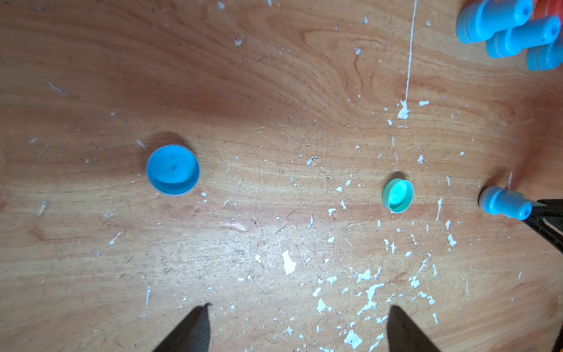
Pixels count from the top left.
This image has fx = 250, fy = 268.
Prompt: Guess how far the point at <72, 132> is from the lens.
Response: about 12.6 centimeters

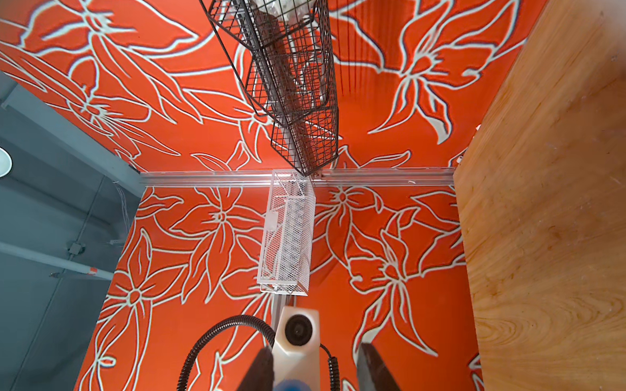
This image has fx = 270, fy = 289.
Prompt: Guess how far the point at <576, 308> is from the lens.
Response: about 27.4 centimeters

